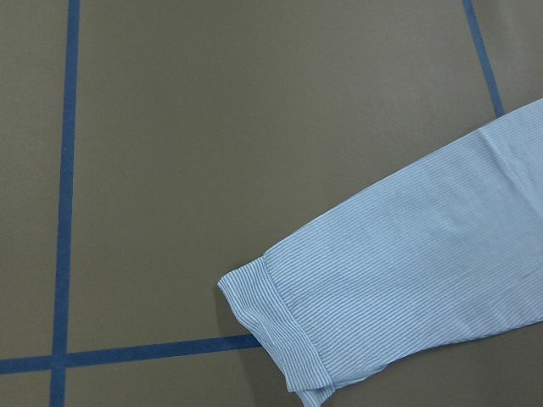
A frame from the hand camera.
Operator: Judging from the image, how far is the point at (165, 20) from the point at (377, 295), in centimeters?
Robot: about 31.0 cm
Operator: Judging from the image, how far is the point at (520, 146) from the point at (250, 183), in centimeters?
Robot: about 26.2 cm
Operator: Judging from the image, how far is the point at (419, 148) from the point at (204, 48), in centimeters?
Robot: about 21.8 cm
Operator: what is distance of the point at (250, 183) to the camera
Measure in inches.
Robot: about 13.1 in
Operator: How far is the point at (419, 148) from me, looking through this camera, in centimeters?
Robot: about 36.4 cm
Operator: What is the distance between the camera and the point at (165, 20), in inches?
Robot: about 14.4 in
